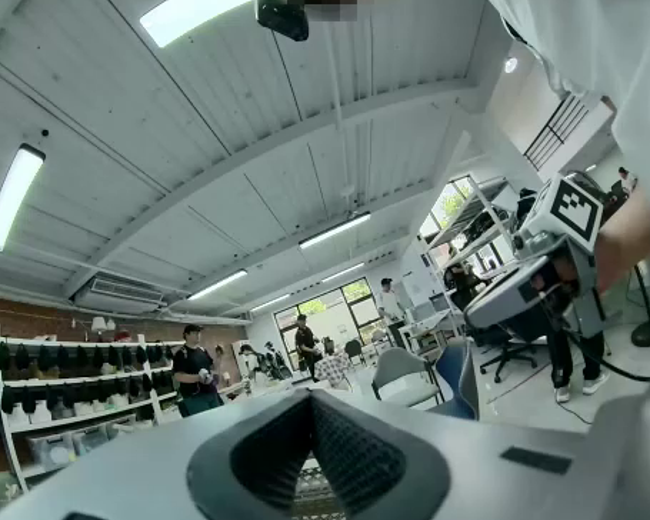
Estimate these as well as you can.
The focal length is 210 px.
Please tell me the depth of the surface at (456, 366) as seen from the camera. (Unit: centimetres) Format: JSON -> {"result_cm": 114.1}
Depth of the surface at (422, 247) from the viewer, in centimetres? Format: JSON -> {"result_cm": 544.6}
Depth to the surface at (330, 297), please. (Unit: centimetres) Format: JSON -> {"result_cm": 503.1}
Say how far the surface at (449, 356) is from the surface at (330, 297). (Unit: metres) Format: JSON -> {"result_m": 3.884}
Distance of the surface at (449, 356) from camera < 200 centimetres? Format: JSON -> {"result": true}
